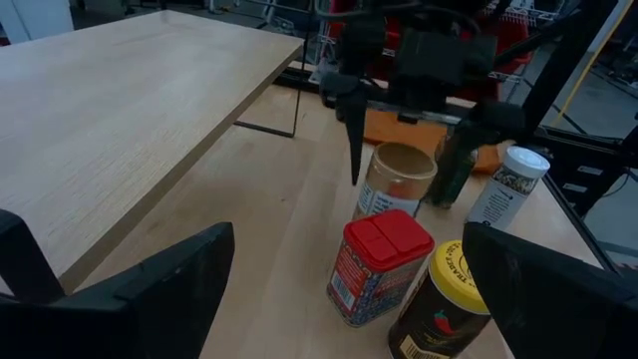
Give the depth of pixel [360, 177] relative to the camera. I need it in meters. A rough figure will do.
approx. 0.46 m
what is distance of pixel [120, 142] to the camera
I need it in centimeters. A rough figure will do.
approx. 18 cm
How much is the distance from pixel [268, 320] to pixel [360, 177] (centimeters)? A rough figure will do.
approx. 25 cm
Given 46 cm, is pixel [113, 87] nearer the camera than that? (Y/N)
Y
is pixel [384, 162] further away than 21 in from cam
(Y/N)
N
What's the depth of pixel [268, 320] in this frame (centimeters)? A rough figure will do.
approx. 26 cm
